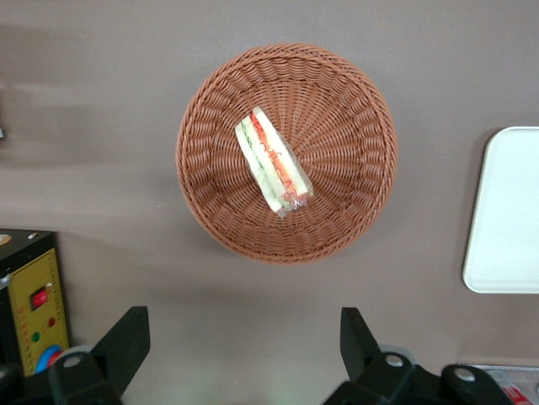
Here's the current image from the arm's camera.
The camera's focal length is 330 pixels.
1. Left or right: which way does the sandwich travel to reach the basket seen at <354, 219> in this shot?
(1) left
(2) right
2
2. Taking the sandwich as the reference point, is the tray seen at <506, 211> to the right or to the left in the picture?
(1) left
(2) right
2
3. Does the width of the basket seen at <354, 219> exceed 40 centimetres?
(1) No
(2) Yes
1
